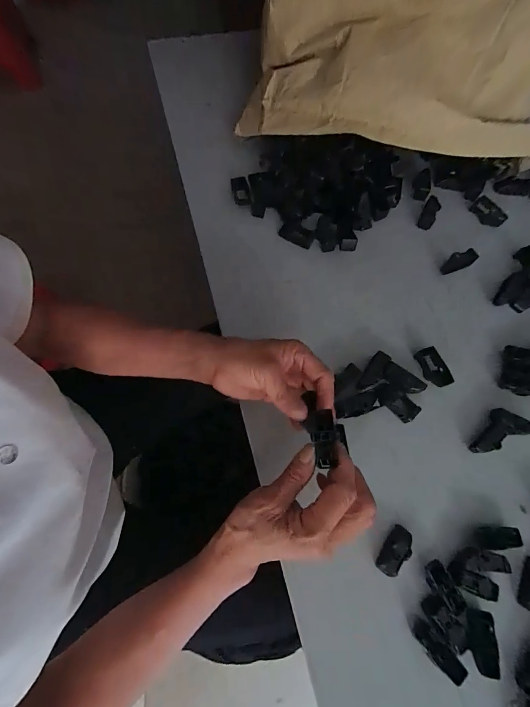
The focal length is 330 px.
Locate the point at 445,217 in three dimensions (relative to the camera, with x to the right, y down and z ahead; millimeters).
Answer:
(267, -202, 485)

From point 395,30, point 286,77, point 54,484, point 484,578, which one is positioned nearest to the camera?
point 54,484

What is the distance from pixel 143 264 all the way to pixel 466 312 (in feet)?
1.388

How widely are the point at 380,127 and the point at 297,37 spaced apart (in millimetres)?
180

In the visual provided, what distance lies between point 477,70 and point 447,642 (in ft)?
2.191

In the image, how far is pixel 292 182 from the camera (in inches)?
18.95

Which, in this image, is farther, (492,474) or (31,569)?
(492,474)

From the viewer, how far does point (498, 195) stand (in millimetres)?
509

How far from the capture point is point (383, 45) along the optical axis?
428 mm

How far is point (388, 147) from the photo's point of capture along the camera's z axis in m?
0.452

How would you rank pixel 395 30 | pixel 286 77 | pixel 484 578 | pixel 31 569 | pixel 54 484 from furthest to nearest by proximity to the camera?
pixel 286 77, pixel 395 30, pixel 484 578, pixel 54 484, pixel 31 569

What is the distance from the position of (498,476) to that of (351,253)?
320mm

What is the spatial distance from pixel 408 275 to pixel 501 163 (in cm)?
25.9

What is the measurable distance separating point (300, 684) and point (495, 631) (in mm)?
640

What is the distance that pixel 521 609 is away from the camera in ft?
1.023

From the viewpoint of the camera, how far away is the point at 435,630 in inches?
11.73

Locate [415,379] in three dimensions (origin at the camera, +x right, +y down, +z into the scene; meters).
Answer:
(0.171, 0.029, 0.372)

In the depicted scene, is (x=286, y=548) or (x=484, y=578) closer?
(x=286, y=548)

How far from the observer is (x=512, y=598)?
0.314 meters

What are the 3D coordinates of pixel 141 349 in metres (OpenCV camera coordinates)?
(-0.123, -0.004, 0.326)

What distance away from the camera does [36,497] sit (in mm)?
216

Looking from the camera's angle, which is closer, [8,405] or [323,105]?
[8,405]

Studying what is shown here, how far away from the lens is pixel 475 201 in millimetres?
491
